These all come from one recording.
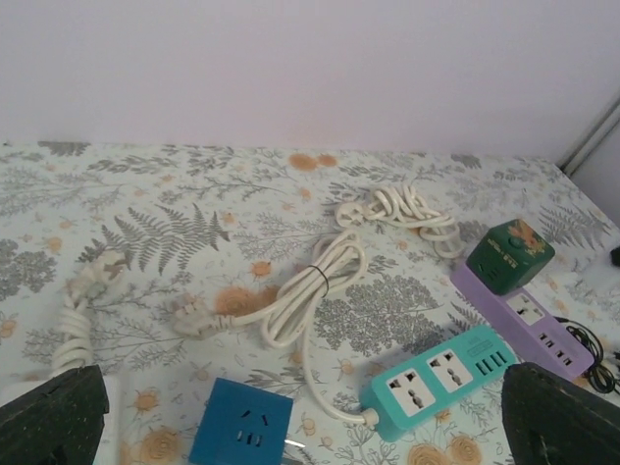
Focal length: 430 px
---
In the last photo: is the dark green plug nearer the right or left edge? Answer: right
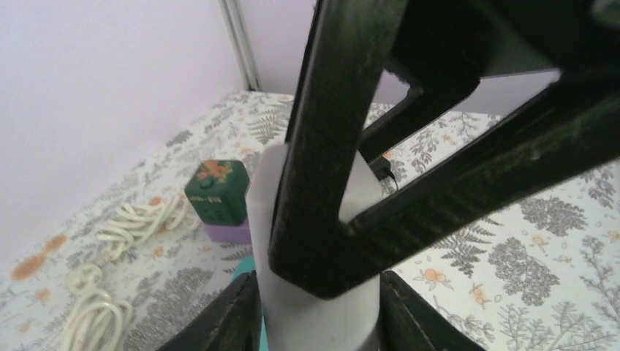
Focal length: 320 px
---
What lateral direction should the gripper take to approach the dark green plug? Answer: left
